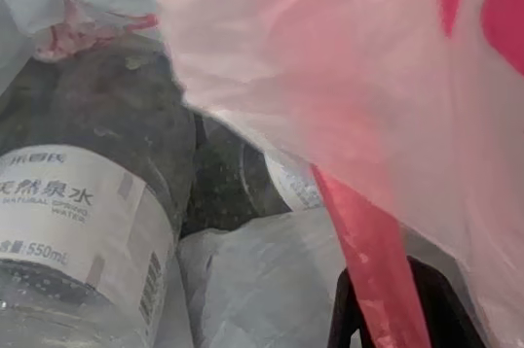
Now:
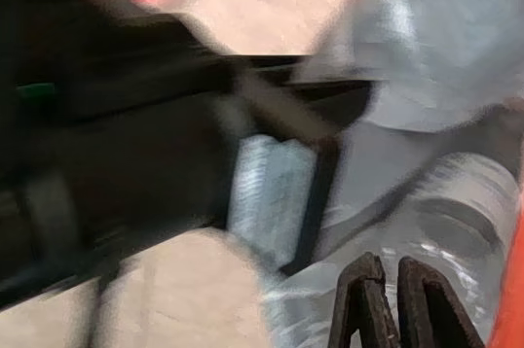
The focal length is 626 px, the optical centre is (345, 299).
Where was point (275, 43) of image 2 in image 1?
out of view
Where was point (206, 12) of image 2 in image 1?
out of view
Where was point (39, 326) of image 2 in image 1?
out of view
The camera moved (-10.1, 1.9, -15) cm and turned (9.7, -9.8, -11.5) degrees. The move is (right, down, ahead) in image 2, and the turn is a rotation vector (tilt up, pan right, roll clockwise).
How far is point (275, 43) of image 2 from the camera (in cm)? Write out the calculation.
In image 1: out of view, so can't triangulate
Estimated depth ≈ 50.0 cm
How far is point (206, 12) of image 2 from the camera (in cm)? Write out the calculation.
In image 1: out of view, so can't triangulate
Estimated depth ≈ 50.9 cm
